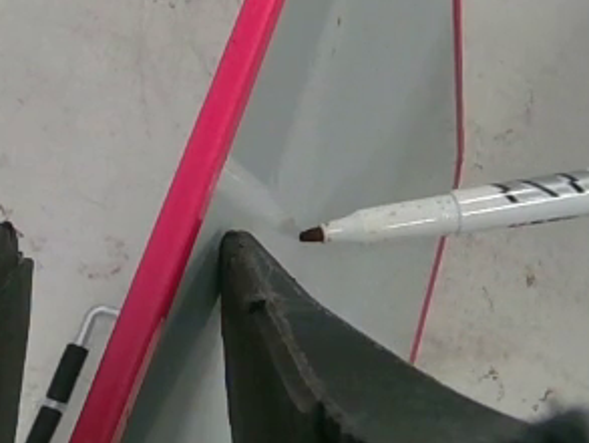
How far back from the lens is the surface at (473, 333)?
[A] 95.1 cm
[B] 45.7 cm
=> [B]
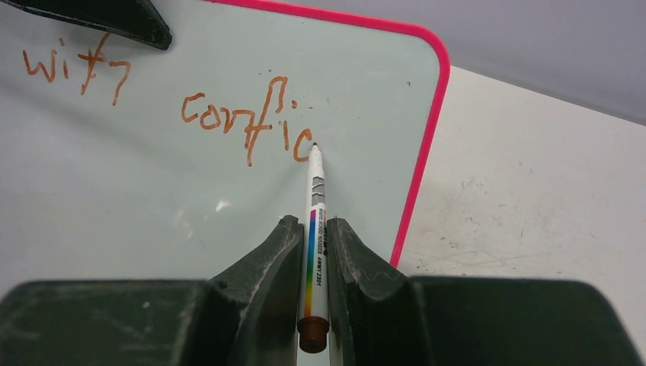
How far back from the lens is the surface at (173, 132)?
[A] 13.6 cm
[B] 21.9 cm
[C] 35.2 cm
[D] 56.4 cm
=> [B]
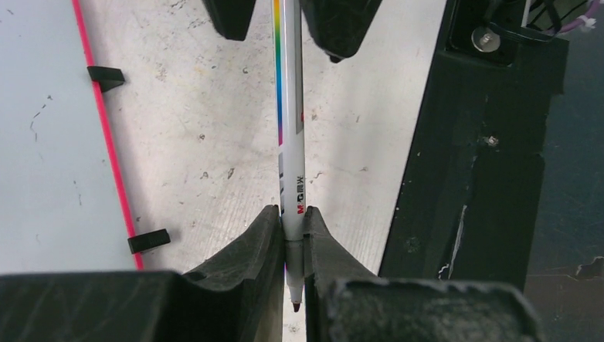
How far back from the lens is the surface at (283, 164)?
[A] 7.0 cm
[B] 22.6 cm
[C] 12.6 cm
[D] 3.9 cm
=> [C]
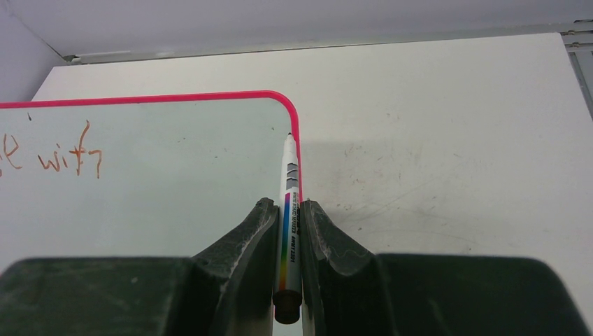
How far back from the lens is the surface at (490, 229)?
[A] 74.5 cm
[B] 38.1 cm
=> [B]
